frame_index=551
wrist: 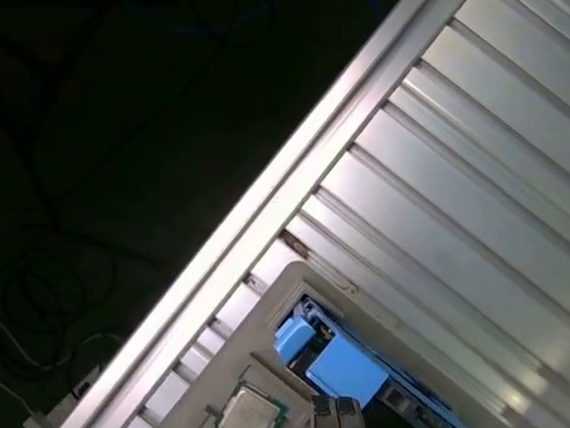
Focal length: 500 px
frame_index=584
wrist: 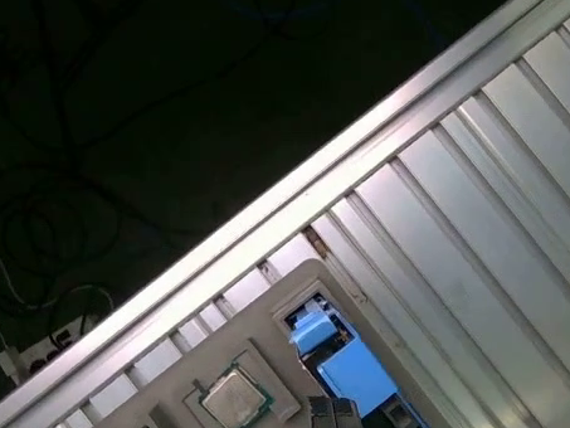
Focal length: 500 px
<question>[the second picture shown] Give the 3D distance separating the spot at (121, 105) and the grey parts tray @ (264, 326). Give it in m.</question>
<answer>1.003 metres</answer>
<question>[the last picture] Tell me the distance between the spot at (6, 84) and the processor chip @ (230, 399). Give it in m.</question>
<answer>1.179 metres</answer>
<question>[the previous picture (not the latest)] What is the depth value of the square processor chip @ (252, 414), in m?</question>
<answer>0.325 metres</answer>
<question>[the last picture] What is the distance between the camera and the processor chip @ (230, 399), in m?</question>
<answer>0.326 metres</answer>
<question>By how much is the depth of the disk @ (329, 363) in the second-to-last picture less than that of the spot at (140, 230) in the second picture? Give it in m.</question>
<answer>0.998 metres</answer>
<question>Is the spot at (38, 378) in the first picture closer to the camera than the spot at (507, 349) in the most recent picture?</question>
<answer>no</answer>
